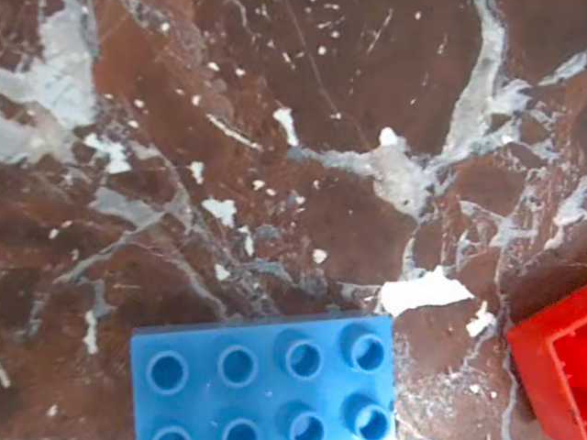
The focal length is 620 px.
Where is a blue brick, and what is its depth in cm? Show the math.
Pixel: (249, 393)
Edge pixels: (134, 405), (394, 388)
Apparent size = √((394 − 134)² + (405 − 388)²) = 261 px
Actual size ≈ 6.3 cm
Depth = focal length × actual size ÷ apparent size = 620 × 6.3 ÷ 261 = 15.0 cm
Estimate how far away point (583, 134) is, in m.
0.184
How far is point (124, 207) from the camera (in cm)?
15.9
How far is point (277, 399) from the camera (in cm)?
14.8
